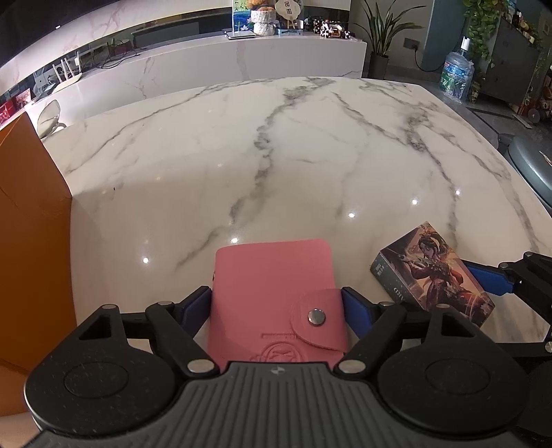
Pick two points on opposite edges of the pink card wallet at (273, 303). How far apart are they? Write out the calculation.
True size ~ 7.1 cm
Edges: (211, 304), (342, 302)
Apparent size = sqrt((342 - 211)**2 + (304 - 302)**2) = 131 px
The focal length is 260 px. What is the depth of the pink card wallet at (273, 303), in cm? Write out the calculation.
Distance from the camera = focal length * true size / apparent size = 260 * 7.1 / 131 = 14.1 cm
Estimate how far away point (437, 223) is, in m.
0.202
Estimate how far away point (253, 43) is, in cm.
108.2
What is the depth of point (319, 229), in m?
0.196
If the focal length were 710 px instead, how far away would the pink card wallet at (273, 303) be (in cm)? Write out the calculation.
Distance from the camera = focal length * true size / apparent size = 710 * 7.1 / 131 = 38.5 cm
